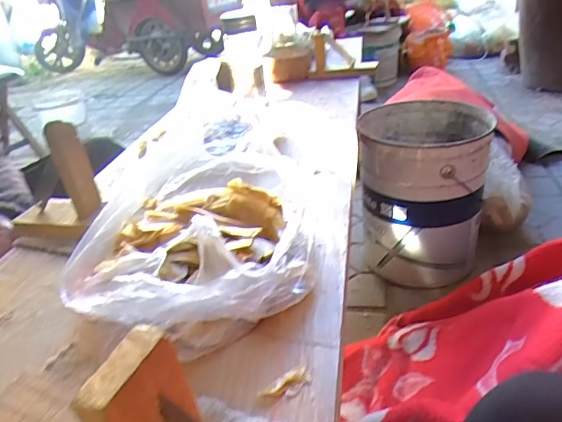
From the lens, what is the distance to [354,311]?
1.029 meters

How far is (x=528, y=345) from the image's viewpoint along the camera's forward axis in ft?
2.028

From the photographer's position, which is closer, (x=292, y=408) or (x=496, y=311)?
(x=292, y=408)

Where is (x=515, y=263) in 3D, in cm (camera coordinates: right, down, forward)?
(45.5, 10.1, 87.2)

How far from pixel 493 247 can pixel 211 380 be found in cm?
105.8

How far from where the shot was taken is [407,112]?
114.0cm

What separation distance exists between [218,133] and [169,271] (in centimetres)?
35.9

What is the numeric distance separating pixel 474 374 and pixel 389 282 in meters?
0.439

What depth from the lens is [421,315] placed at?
35.71 inches

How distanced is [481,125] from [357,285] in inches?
18.63

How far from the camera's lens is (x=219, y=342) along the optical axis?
0.357m

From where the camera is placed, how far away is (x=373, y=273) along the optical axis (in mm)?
1139

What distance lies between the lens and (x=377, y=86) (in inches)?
100.79

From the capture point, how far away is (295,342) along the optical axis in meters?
0.347

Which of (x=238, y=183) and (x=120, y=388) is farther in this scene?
(x=238, y=183)

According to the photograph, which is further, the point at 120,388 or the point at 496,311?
the point at 496,311

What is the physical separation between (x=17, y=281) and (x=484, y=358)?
64.5 centimetres

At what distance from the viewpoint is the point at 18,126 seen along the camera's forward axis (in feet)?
7.414

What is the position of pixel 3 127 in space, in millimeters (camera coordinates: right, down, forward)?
(-1466, -441, 2377)

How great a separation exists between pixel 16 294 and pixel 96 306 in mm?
172

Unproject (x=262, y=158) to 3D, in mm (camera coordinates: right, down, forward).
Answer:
(-20, -57, 487)

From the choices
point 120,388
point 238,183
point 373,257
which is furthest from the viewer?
point 373,257

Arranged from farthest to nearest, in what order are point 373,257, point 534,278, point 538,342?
point 373,257
point 534,278
point 538,342
